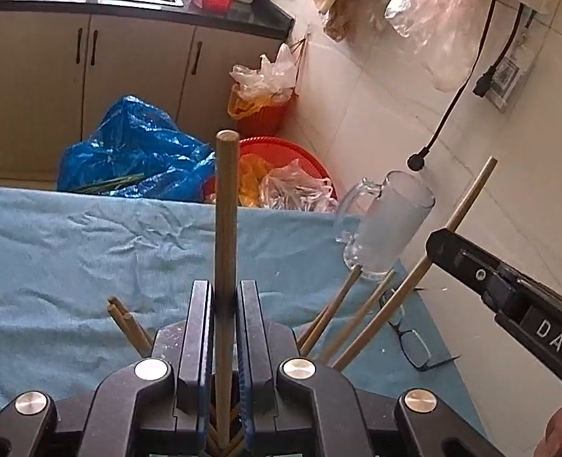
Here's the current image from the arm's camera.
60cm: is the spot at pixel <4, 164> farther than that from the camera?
Yes.
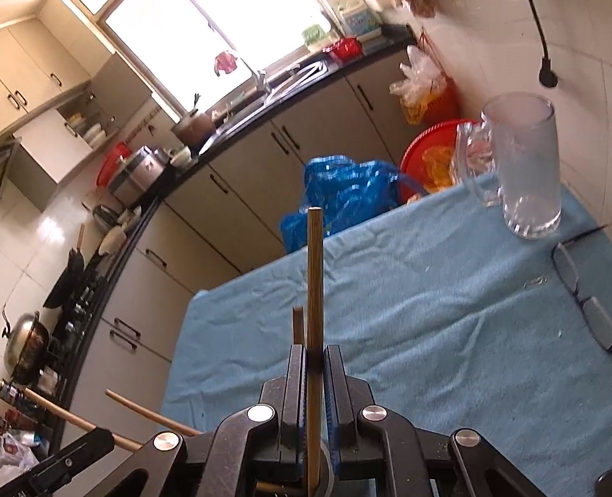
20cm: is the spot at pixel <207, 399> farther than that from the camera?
Yes.
